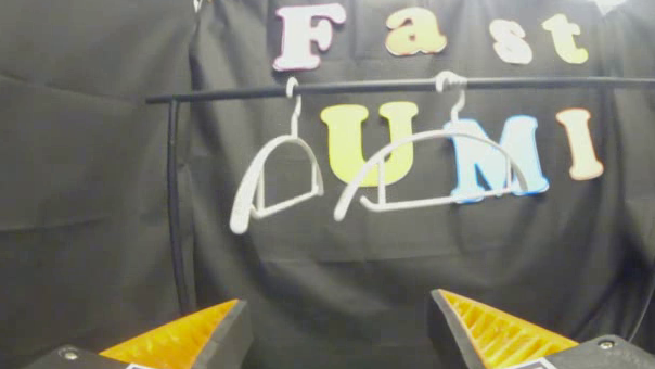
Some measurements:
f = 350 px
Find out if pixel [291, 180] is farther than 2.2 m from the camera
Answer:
no
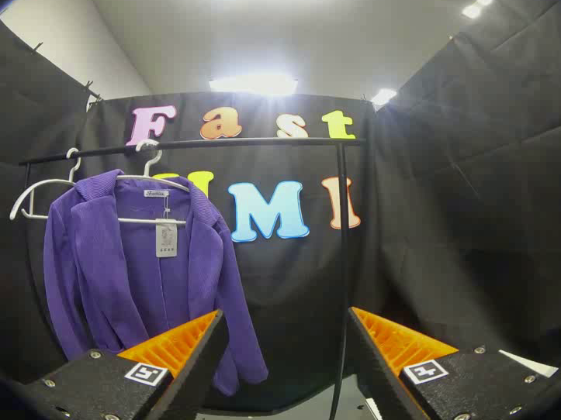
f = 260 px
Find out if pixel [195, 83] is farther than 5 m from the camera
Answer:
no
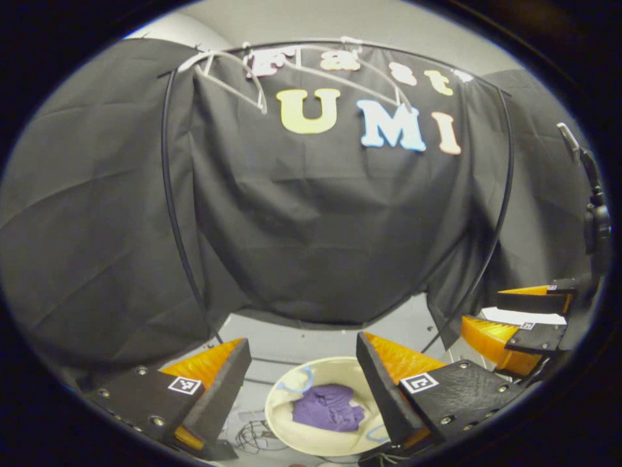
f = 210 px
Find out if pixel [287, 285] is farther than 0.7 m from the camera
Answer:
yes
